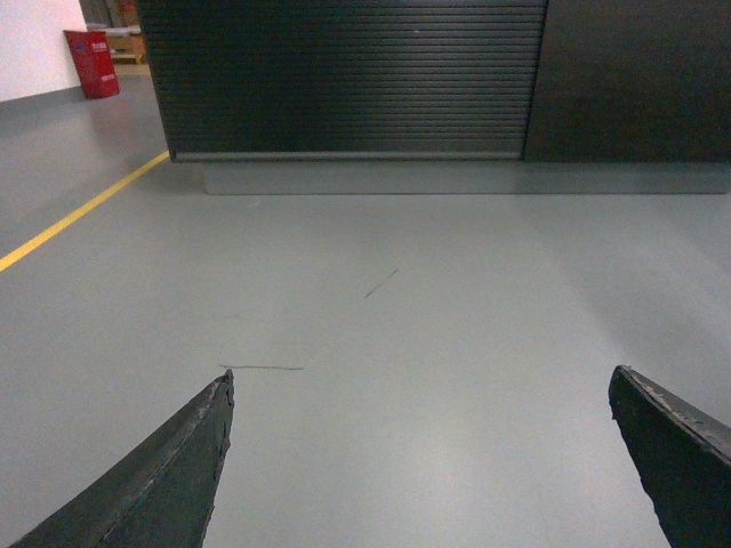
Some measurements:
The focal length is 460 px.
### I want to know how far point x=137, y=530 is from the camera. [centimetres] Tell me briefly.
The camera sees point x=137, y=530 at a depth of 6.6 centimetres.

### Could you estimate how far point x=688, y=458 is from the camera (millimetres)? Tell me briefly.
The distance from the camera to point x=688, y=458 is 75 millimetres.

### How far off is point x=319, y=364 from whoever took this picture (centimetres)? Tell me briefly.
From where the picture was taken, point x=319, y=364 is about 98.1 centimetres away.

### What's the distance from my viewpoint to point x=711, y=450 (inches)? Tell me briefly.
Point x=711, y=450 lies at roughly 2.9 inches from the camera.

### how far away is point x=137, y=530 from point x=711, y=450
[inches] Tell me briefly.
The straight-line distance between point x=711, y=450 and point x=137, y=530 is 3.5 inches.

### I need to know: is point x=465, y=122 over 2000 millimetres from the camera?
Nope.

